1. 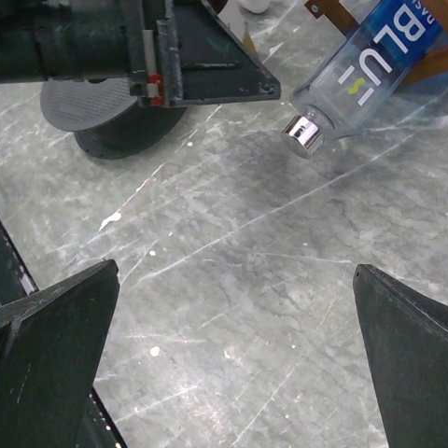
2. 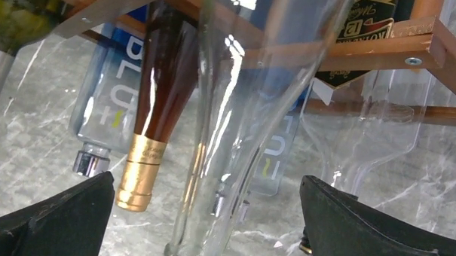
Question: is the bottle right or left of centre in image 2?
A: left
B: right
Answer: A

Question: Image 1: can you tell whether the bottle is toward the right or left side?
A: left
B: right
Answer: B

